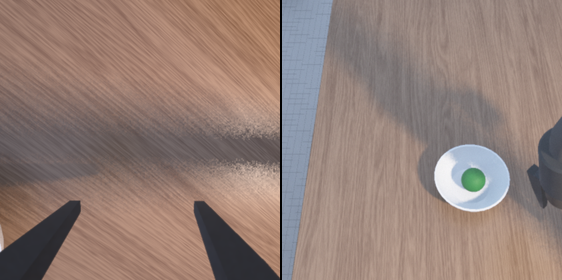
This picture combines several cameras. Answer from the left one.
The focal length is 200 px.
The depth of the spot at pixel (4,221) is 19.0 cm.
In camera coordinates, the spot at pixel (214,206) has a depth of 21.0 cm.
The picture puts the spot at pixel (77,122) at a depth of 19.1 cm.
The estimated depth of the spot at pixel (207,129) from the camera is 20.4 cm.
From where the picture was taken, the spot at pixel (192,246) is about 21.0 cm away.
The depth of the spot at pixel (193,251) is 21.0 cm.
